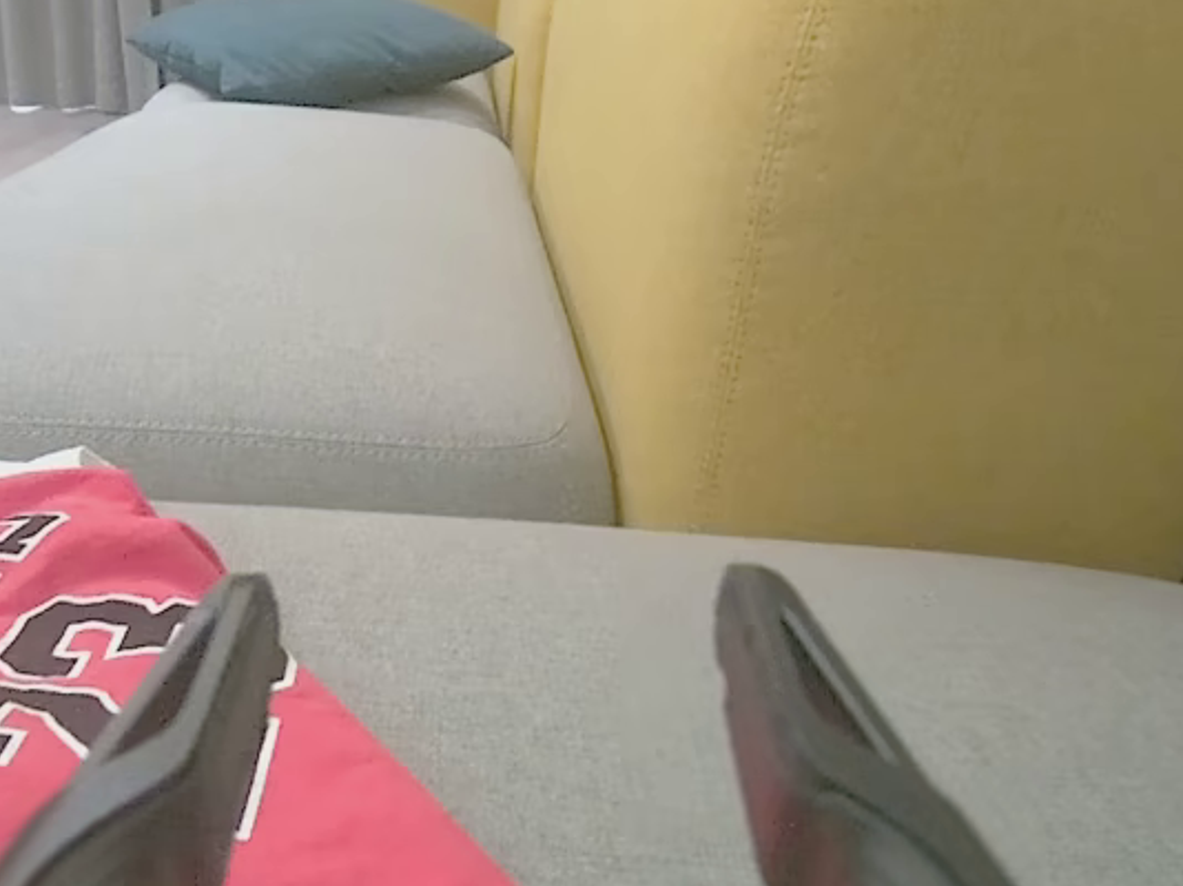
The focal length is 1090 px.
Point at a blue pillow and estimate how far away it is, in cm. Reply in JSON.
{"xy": [335, 45], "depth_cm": 162.0}
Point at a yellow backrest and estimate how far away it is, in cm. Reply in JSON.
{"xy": [947, 116], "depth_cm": 48.7}
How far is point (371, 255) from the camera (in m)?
0.849
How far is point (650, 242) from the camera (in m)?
0.660
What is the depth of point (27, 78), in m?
3.507
